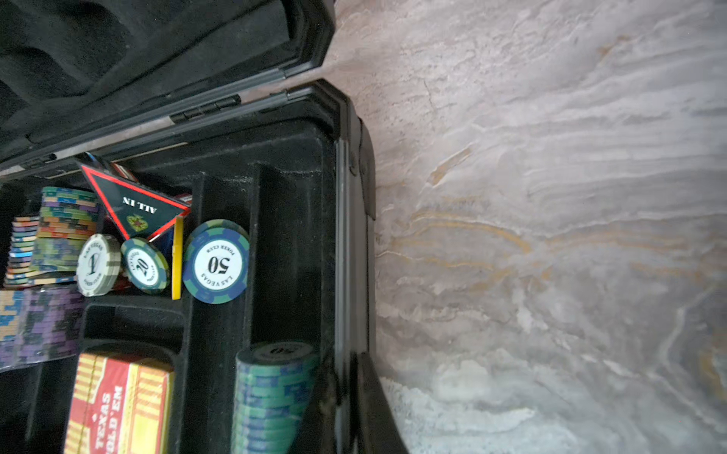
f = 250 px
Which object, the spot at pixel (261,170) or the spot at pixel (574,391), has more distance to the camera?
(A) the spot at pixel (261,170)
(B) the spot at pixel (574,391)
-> A
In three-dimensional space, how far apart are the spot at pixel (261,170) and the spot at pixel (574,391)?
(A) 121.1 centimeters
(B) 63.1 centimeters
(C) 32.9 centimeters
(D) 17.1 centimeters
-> D
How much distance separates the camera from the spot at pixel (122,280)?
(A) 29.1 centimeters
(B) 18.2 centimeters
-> B
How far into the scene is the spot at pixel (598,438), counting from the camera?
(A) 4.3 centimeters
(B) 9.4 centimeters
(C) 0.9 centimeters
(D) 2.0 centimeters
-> B
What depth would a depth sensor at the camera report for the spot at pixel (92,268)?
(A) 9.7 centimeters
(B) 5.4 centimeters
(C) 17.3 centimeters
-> C
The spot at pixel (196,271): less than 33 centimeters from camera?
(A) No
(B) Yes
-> B
